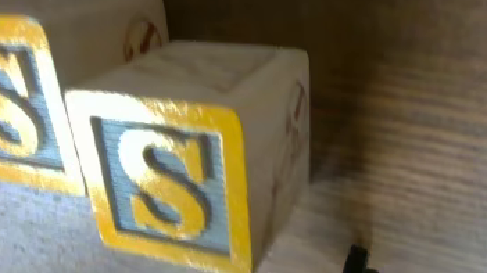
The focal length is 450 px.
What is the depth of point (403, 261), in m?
0.101
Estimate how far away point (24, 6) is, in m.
0.073
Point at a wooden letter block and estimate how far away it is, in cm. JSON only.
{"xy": [189, 121], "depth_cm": 6.0}
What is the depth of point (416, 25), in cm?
7.9
